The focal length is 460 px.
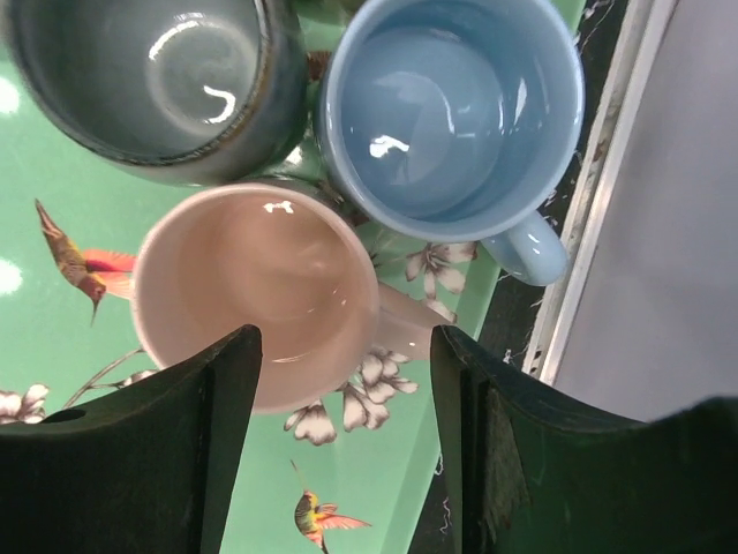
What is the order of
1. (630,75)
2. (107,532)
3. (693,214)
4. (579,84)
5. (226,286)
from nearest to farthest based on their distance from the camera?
(107,532)
(579,84)
(226,286)
(693,214)
(630,75)

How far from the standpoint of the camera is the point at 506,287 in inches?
10.57

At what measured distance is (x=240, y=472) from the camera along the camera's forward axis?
28.5 centimetres

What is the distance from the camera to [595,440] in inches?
1.85

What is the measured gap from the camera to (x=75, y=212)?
0.764 ft

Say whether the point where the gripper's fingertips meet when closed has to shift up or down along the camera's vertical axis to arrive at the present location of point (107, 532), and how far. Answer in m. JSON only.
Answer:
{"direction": "down", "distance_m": 0.018}

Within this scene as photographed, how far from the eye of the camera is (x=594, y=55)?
23.7 cm

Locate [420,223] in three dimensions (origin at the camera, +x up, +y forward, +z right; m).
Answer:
(0.021, 0.169, 0.019)

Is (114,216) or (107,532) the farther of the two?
(114,216)

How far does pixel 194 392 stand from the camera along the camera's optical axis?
0.09 meters

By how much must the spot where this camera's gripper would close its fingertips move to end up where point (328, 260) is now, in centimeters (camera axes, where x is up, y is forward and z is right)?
(2.6, 5.8, -1.1)

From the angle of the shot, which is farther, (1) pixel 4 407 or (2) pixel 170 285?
(1) pixel 4 407

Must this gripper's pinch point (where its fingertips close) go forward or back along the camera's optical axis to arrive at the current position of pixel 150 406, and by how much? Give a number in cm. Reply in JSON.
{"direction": "back", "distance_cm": 7.2}

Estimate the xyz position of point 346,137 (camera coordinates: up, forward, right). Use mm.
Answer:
(71, 226, -12)

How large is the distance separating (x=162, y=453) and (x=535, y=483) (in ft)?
0.19

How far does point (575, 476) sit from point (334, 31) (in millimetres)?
224

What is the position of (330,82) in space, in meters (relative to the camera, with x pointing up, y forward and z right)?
(0.065, 0.147, -0.013)

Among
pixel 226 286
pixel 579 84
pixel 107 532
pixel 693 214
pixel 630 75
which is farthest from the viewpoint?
pixel 630 75

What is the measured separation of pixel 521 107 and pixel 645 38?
4.38 inches

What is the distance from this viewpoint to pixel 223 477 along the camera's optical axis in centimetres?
10.7

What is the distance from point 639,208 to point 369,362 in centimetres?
18.4

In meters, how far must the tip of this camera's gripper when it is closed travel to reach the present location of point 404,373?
0.14

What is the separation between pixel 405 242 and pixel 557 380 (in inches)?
5.77

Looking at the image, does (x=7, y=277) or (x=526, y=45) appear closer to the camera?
(x=526, y=45)

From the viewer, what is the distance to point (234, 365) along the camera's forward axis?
11.5cm

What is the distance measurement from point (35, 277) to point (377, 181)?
0.623ft

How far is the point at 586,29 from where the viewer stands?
0.765ft
